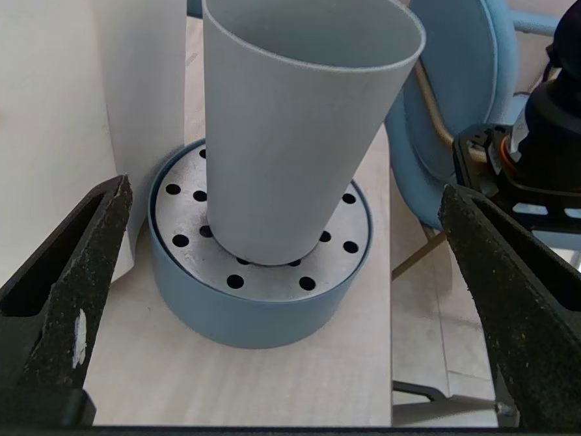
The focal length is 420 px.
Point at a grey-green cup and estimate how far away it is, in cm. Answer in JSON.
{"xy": [315, 41], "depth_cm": 19.0}
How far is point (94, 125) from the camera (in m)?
0.158
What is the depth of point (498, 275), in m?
0.094
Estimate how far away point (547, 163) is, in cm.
37.7
